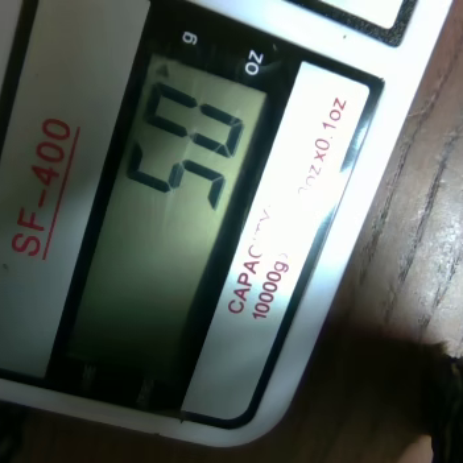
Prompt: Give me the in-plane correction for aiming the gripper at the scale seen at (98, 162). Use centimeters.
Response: Jog 2.1 cm left and 5.2 cm up.

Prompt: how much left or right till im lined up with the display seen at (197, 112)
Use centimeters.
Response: About 0.4 cm left, I think.

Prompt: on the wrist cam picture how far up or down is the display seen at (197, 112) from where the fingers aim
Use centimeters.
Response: A correction of 6.0 cm up.

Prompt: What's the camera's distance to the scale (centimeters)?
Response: Close to 7.0 cm.

